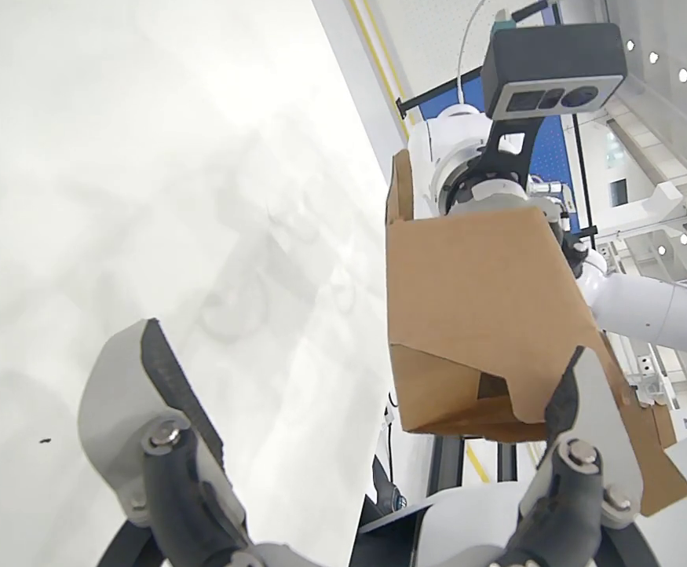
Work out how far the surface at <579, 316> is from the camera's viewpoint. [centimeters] 13.5 centimeters
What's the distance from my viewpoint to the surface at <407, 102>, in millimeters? 2895 millimeters
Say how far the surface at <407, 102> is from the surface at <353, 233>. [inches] 106.8 inches
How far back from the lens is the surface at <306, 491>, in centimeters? 32.6 centimeters
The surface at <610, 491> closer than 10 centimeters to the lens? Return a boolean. true
